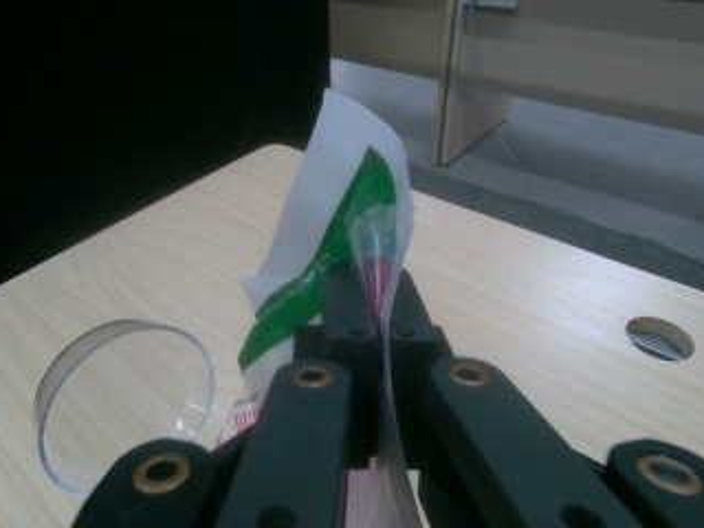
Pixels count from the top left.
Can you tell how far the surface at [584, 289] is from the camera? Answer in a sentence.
It's about 0.5 m away.

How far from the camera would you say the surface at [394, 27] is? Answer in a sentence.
I'd estimate 1.8 m.

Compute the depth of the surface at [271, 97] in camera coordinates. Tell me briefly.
Roughly 1.3 m.

